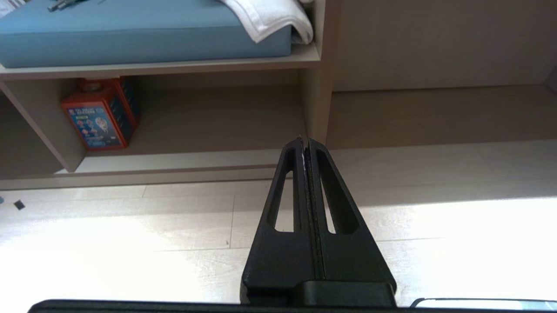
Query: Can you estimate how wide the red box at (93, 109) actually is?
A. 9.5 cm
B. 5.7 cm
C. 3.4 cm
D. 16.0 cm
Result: D.
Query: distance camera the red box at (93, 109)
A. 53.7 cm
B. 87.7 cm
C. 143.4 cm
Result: B.
